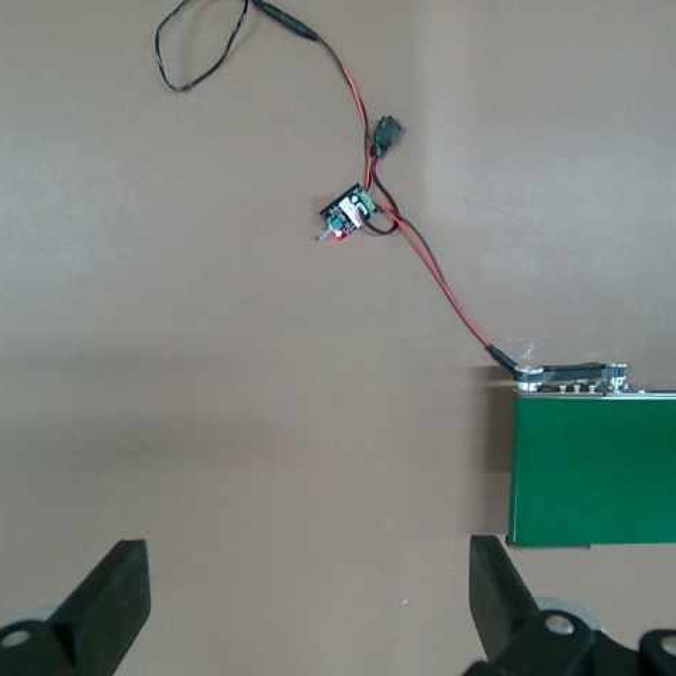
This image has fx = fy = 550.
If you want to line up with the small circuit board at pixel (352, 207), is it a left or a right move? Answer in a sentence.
For alignment with the small circuit board at pixel (352, 207), the direction of travel is right.

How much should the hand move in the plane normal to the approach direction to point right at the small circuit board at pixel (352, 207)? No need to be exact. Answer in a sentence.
The alignment correction needed for the small circuit board at pixel (352, 207) in the gripper frame is 2 cm right and 16 cm up.

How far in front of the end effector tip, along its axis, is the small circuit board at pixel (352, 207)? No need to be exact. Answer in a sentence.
Projected onto the approach axis, the distance from the fingertips to the small circuit board at pixel (352, 207) comes to 39 cm.

